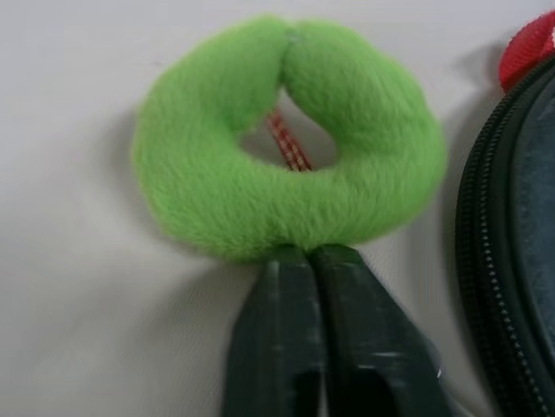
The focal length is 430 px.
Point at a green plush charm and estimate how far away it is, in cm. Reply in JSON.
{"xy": [234, 205], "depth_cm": 9.3}
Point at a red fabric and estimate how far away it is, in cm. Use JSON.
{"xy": [530, 46], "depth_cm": 14.3}
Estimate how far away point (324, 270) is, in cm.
8.2
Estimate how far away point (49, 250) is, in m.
0.117
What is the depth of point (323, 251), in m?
0.090
